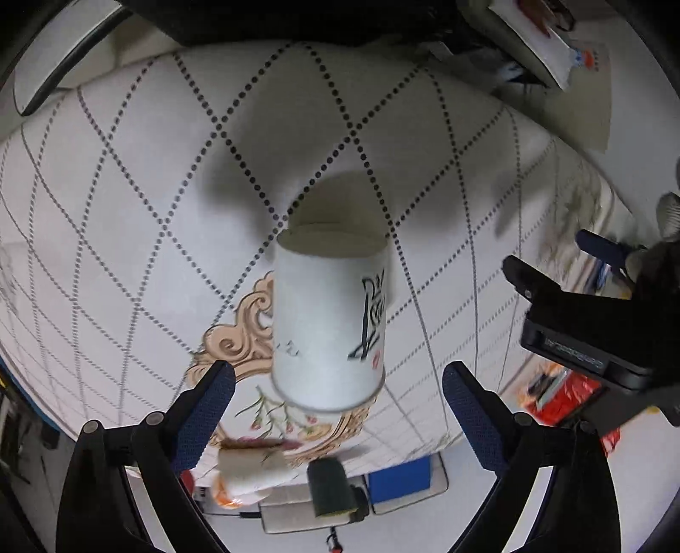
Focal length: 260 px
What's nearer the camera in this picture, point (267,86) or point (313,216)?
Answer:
Point (267,86) is the nearer one.
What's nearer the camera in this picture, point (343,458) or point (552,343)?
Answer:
Point (552,343) is the nearer one.
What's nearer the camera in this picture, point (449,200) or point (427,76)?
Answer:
Point (427,76) is the nearer one.
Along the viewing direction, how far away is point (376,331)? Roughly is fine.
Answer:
Maybe 13cm.
